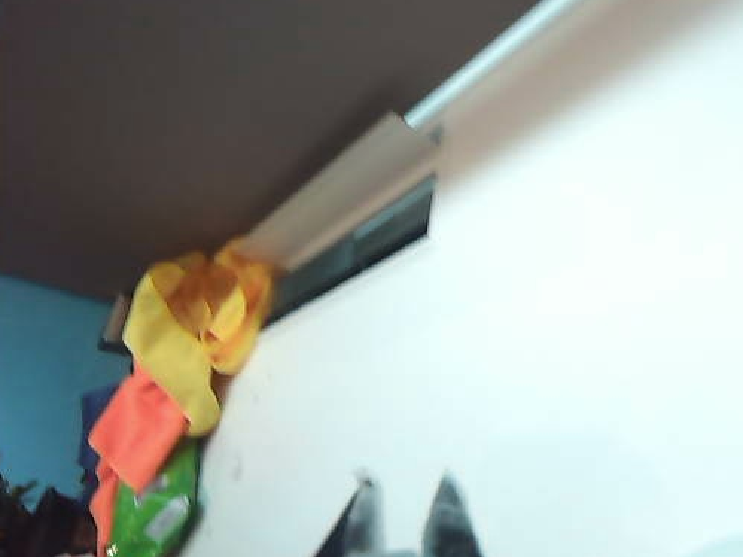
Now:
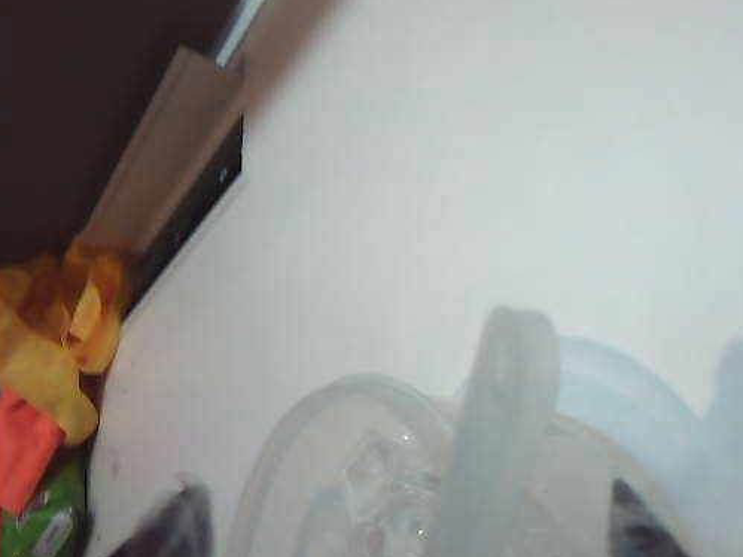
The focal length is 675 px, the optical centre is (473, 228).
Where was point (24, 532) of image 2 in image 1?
[141, 510]
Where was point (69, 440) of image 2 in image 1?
[191, 431]
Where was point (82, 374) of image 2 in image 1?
[214, 372]
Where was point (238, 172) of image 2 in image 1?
[423, 235]
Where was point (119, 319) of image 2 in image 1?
[258, 328]
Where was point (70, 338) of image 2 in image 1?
[209, 336]
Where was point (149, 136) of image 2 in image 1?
[335, 177]
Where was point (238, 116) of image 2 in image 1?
[427, 180]
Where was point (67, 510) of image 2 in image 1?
[182, 497]
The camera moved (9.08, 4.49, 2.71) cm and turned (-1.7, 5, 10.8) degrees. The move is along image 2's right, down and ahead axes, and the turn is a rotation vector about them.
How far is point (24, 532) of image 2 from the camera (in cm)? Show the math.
Match in image 1: (141, 510)
Lens distortion: small
Corrected for the turn = (141, 510) rotated by (1.7, -5, -10.8) degrees = (130, 563)
Parallax in x = 130 - 24 = 106 px
Pixels from centre = 130 - 473 = -343 px
Depth = (focal length × move right - pixels from centre × move ahead) / parallax = (675 × 9.08 - (-343) × 2.71) / 106 = (6129 - (-929.53)) / 106 = 7058.53 / 106 = 66.6 cm
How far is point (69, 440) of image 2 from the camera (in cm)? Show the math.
Match in image 1: (191, 431)
Lens distortion: small
Corrected for the turn = (191, 431) rotated by (1.7, -5, -10.8) degrees = (166, 473)
Parallax in x = 166 - 69 = 97 px
Pixels from centre = 166 - 473 = -307 px
Depth = (focal length × move right - pixels from centre × move ahead) / parallax = (675 × 9.08 - (-307) × 2.71) / 97 = (6129 - (-831.97)) / 97 = 6960.97 / 97 = 71.8 cm
